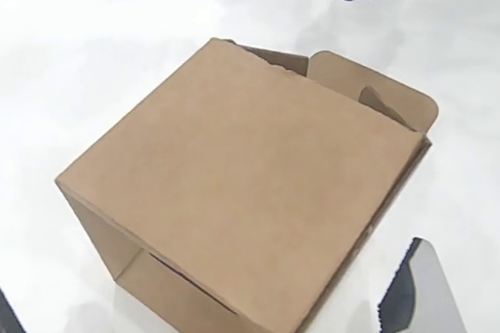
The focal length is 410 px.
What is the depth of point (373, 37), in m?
0.270
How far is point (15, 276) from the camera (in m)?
0.192
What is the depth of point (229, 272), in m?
0.101
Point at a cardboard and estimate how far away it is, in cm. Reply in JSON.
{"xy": [228, 203], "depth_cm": 10.9}
